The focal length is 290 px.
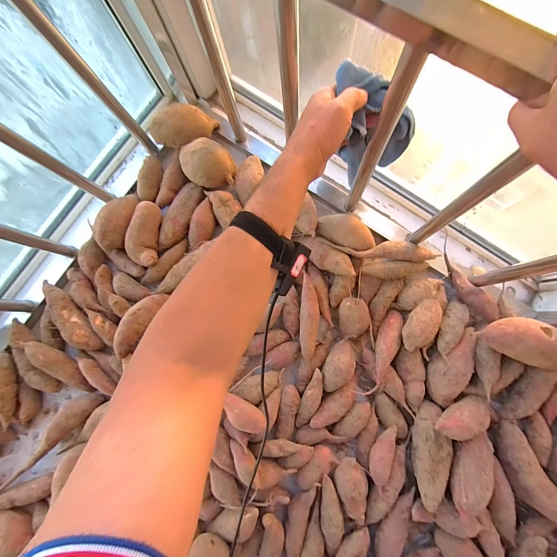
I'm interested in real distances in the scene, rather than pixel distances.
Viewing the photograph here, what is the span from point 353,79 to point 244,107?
34.6cm

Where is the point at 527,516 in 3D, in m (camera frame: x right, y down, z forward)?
(0.403, 0.384, 0.452)

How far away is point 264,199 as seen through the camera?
0.964ft

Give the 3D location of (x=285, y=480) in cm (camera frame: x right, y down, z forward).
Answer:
(1.4, 35.2, 49.8)

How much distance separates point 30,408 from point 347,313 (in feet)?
1.967

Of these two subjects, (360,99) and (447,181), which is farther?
(447,181)

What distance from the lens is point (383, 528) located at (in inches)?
17.85

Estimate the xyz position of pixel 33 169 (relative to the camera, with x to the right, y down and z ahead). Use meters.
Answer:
(-0.416, -0.185, 0.497)

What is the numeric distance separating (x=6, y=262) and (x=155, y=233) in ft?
0.983

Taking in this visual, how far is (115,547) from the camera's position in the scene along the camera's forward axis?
0.475ft

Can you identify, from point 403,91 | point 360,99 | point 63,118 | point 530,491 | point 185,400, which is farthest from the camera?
point 63,118

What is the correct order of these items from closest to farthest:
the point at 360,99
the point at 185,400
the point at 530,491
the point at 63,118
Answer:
the point at 185,400 → the point at 360,99 → the point at 530,491 → the point at 63,118

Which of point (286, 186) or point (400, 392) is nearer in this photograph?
point (286, 186)

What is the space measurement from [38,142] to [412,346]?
2.249 ft

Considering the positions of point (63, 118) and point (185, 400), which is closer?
point (185, 400)

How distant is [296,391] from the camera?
0.486 metres

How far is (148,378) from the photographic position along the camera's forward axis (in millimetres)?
213

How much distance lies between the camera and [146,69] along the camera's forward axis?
0.553m

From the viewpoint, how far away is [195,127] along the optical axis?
0.535 meters

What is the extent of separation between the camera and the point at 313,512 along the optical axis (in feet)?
1.539

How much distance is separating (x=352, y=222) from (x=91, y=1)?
51.0 cm

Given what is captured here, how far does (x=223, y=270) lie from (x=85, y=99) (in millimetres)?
473

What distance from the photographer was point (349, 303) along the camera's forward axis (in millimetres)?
483
